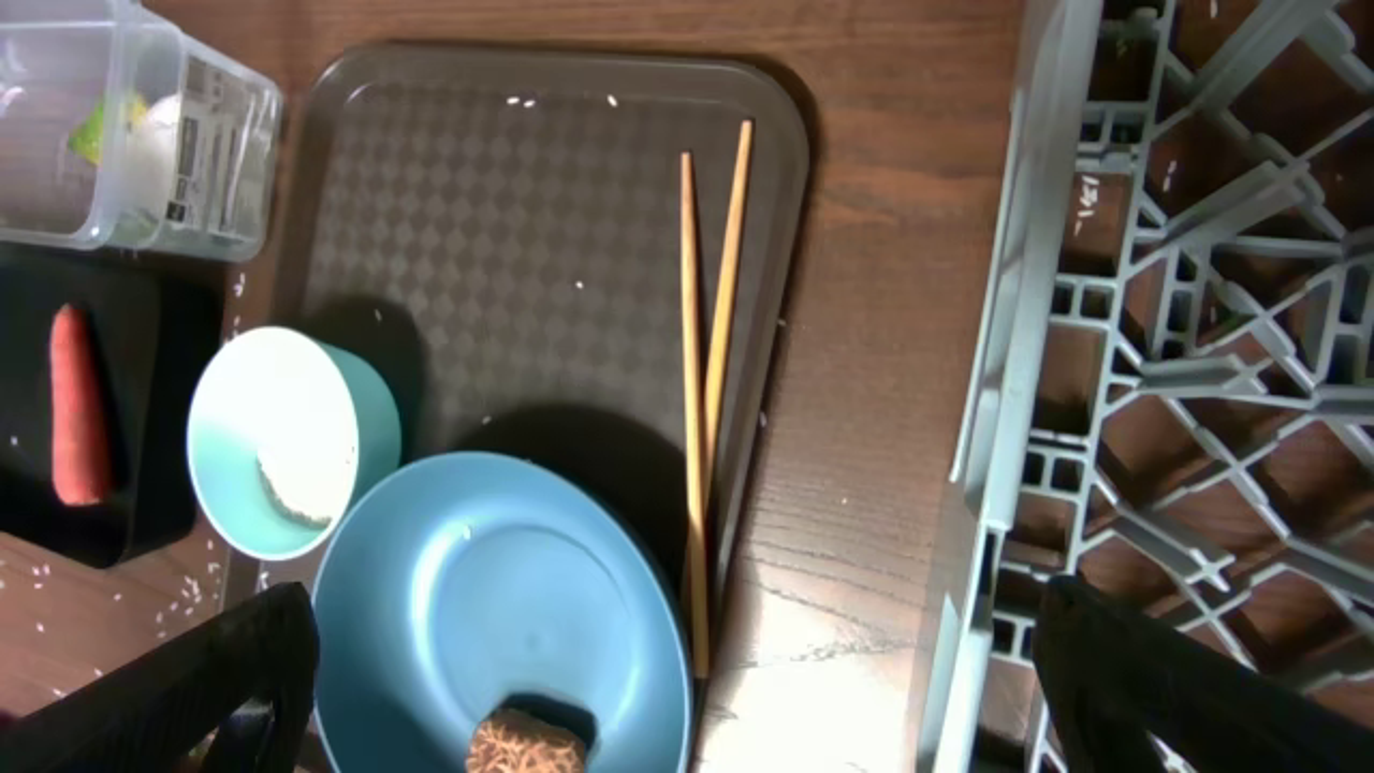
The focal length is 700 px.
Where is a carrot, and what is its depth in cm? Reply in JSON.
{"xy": [82, 479], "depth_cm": 45.3}
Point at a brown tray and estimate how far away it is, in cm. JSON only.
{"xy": [479, 245], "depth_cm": 37.2}
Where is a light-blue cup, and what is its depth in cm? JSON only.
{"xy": [288, 385], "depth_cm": 38.7}
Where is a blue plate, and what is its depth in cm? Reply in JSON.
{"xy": [494, 604], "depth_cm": 36.3}
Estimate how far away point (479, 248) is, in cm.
37.1
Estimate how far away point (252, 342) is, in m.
0.368
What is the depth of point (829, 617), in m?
0.311
